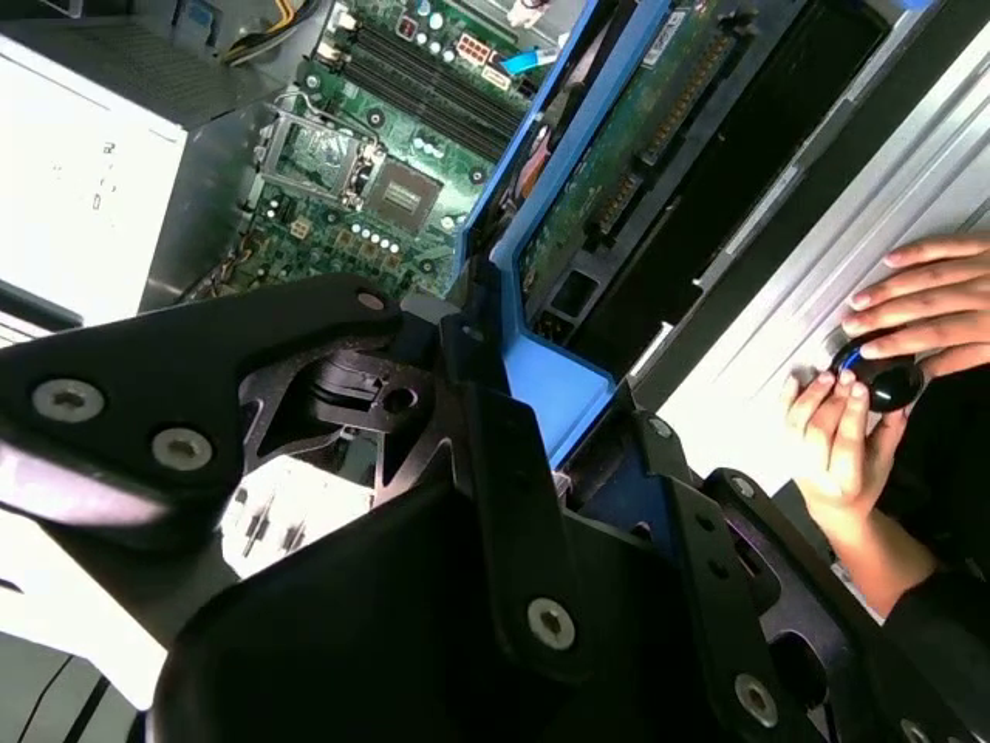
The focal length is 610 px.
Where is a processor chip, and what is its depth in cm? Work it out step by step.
Pixel: (404, 194)
Edges: (374, 182), (431, 210)
Span in the image = sqrt((431 - 374)^2 + (210 - 182)^2) = 64 px
Physical span ≈ 4.2 cm
Depth = focal length * physical span / span in the image = 610 * 4.2 / 64 = 40.0 cm
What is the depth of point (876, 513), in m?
0.544
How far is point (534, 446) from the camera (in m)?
0.091
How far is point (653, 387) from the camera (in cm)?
31.2
